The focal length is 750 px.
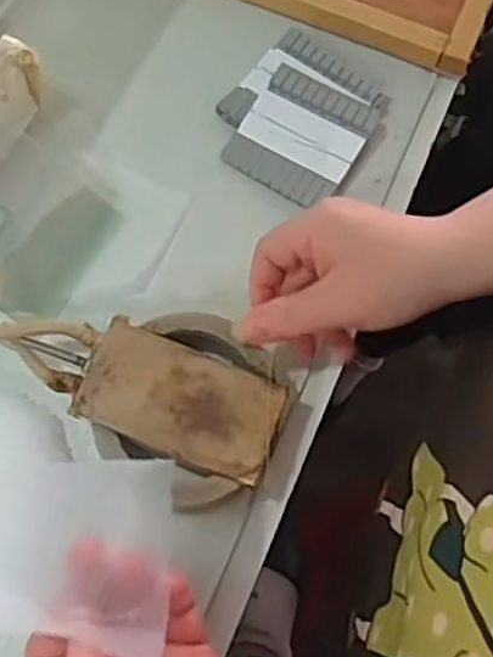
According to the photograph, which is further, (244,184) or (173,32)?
(173,32)

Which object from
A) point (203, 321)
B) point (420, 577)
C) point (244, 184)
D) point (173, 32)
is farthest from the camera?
point (173, 32)

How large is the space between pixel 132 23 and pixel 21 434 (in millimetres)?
310

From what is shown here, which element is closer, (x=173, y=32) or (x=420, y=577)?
(x=420, y=577)

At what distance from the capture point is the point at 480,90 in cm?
53.5

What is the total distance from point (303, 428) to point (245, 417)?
5.6 cm

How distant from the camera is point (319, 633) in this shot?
895mm

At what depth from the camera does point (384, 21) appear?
487 mm

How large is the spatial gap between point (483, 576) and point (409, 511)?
0.361 ft

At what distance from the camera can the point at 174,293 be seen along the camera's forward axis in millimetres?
453

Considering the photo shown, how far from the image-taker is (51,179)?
0.452m

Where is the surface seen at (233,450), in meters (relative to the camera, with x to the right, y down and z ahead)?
(-0.006, 0.055, 0.387)

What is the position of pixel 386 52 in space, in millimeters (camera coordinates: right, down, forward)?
(100, -196, 501)

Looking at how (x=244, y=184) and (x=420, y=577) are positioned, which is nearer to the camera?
(x=420, y=577)

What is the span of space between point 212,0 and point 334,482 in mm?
653

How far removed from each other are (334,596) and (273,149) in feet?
1.983

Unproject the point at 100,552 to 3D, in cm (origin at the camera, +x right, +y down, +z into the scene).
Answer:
(-5.6, 8.3, 32.1)

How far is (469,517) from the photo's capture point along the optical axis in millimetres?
329

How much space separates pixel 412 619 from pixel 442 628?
0.025m

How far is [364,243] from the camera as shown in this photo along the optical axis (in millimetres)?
369

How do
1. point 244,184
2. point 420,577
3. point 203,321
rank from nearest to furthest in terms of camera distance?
point 420,577, point 203,321, point 244,184

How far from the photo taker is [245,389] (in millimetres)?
396

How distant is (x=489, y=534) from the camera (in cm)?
31.4
